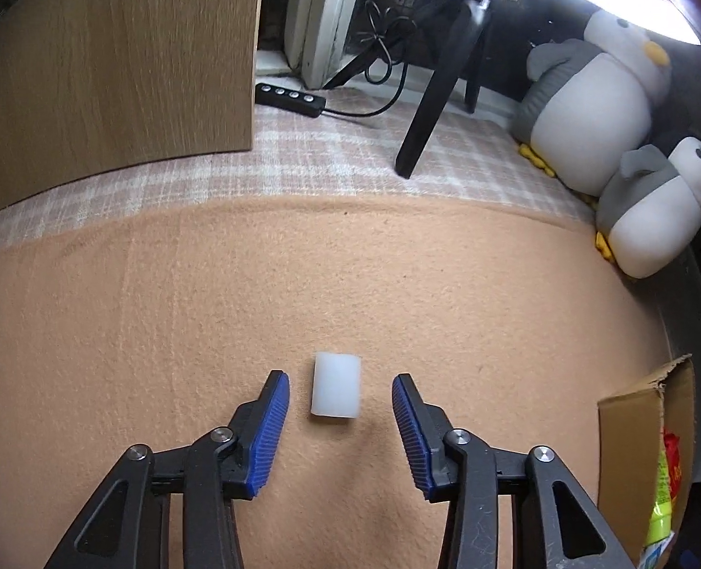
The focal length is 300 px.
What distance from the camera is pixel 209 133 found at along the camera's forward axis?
16.7cm

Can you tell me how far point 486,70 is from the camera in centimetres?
27.6

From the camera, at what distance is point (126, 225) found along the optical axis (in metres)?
0.142

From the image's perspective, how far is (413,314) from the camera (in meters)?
0.158

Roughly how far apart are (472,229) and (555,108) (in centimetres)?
21.2

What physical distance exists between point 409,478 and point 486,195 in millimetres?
218

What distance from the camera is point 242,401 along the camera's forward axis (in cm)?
12.0

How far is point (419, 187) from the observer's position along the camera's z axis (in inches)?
8.08

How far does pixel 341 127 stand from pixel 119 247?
7.49 inches

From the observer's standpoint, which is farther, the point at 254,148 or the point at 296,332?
the point at 254,148

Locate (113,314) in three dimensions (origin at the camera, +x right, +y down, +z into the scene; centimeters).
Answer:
(-12.7, 1.4, 12.0)

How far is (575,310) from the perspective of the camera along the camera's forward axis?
0.195m

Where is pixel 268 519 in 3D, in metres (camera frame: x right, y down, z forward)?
(-0.037, 0.107, 0.098)

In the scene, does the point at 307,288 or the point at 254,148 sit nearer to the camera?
the point at 307,288

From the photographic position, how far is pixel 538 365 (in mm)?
164

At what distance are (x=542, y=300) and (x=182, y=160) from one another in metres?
0.284

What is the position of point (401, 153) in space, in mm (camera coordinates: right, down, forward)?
(39, -98, 203)

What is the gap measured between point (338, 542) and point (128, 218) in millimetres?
219

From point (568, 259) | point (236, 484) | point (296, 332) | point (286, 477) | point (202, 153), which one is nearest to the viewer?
point (236, 484)

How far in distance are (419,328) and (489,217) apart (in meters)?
0.119

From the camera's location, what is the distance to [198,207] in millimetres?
157

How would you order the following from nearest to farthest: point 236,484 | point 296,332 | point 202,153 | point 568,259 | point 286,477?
point 236,484 < point 286,477 < point 296,332 < point 202,153 < point 568,259
